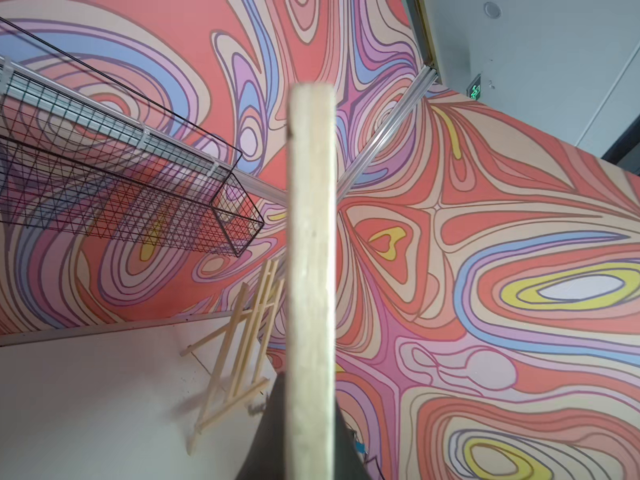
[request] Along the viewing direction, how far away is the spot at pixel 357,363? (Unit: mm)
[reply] 794 millimeters
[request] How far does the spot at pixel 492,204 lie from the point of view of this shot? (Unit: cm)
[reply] 68 centimeters
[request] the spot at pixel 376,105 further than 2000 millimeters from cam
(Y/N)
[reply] N
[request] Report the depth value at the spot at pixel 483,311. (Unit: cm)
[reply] 66 centimeters
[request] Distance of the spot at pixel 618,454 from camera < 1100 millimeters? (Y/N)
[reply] Y
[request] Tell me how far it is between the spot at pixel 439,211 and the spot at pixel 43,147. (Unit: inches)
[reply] 32 inches
